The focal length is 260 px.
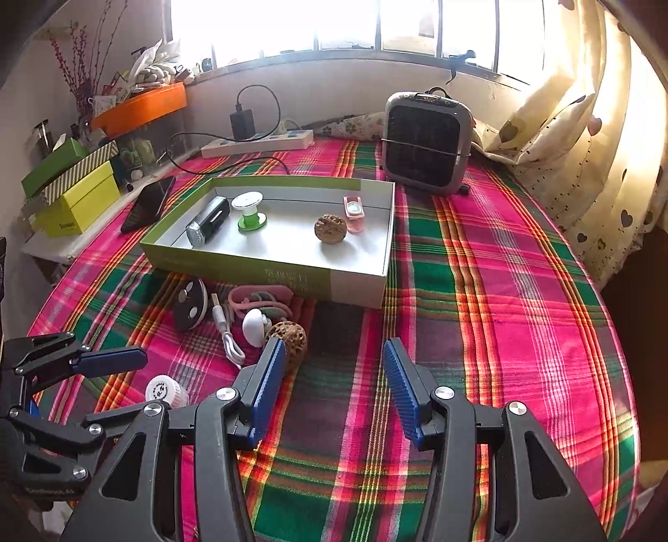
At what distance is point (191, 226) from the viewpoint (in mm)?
234

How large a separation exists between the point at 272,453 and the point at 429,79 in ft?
2.187

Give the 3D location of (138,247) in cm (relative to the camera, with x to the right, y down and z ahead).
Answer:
(-25.6, -4.2, 26.8)

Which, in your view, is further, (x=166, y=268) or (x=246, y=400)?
(x=166, y=268)

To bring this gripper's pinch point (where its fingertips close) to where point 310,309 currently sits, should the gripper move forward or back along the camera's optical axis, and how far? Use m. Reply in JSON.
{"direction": "forward", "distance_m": 0.065}

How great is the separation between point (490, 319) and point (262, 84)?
66.4 centimetres

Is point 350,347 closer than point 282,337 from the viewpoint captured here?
No

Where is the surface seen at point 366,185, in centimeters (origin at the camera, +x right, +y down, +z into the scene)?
(3.9, -10.5, 27.2)

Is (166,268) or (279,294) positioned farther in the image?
(166,268)

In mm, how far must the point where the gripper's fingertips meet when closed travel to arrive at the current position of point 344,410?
44

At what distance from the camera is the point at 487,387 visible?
0.461ft

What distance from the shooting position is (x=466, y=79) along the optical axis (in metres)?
0.384

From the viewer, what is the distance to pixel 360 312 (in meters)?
0.190

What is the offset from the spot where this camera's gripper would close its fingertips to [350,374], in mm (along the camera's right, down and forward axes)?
(11, 25, 28)

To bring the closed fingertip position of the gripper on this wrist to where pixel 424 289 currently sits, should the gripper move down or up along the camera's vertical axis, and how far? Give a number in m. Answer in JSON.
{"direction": "up", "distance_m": 0.028}

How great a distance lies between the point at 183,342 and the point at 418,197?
31.0cm

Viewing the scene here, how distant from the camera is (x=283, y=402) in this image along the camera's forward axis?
0.475 ft

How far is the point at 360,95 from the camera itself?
47.3cm

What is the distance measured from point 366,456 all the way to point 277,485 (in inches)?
2.13

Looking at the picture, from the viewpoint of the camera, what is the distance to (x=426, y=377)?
87 millimetres

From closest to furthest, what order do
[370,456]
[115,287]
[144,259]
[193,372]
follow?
[370,456], [193,372], [115,287], [144,259]

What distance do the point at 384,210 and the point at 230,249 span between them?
175 mm

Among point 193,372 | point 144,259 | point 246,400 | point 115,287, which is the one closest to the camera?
point 246,400

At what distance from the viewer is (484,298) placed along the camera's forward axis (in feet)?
0.637

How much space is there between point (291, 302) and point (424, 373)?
0.424 ft

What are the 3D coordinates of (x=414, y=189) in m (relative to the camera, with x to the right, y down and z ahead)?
(0.115, -0.125, 0.329)

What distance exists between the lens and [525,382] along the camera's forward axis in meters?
0.137
